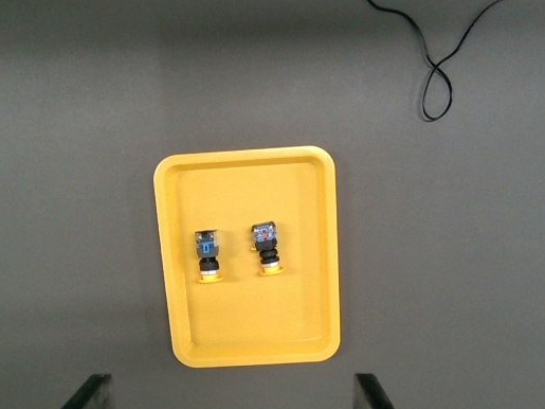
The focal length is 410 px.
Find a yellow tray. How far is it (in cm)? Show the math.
Pixel: (248, 317)
Endpoints: (242, 150), (256, 364)
Apparent span = √((256 − 242)² + (364 − 150)²) = 214 px
Actual span ≈ 33.4 cm
Distance = focal length × actual span / apparent span = 410 × 33.4 / 214 = 64.0 cm
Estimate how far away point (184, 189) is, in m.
0.63
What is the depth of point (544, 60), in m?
0.58
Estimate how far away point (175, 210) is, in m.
0.63
